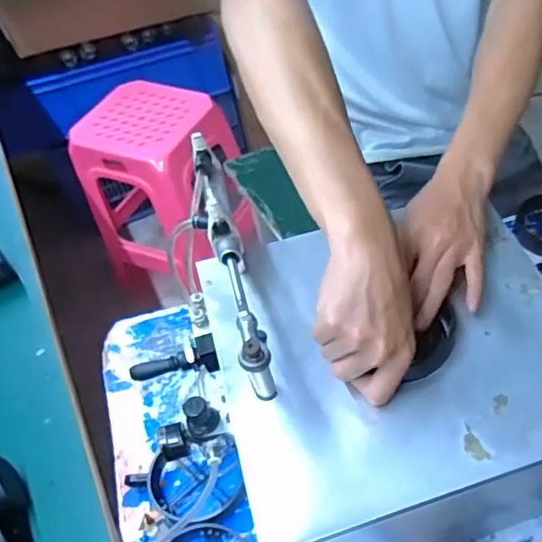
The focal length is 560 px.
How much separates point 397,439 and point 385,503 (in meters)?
0.051

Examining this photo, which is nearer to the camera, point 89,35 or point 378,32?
point 378,32

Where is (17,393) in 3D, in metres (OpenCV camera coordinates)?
(-0.280, 0.147, 0.692)

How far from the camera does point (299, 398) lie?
1.485ft

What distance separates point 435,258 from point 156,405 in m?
0.372

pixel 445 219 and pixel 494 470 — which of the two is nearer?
pixel 494 470

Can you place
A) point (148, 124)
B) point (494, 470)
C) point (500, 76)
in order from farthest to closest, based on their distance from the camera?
point (148, 124), point (500, 76), point (494, 470)

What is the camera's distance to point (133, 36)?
182.5 centimetres

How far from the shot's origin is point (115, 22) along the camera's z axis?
179.4 centimetres

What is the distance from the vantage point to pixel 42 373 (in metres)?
0.698

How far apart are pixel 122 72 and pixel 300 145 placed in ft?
5.037

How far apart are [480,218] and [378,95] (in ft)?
1.064

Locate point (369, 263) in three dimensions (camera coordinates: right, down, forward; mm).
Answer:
(73, -4, 405)

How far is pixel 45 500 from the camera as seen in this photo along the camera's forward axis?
1.932 feet

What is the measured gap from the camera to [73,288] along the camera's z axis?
6.436 feet

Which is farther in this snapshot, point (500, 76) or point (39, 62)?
point (39, 62)

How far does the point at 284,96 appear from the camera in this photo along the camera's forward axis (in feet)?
1.507

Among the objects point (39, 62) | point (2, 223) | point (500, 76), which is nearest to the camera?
point (500, 76)

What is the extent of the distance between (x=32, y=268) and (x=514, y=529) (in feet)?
2.279

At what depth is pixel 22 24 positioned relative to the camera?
1.720m

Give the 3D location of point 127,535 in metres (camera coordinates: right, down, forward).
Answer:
(-0.140, 0.265, 0.556)

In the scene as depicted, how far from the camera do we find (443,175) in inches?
20.30

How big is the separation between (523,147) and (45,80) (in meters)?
1.363
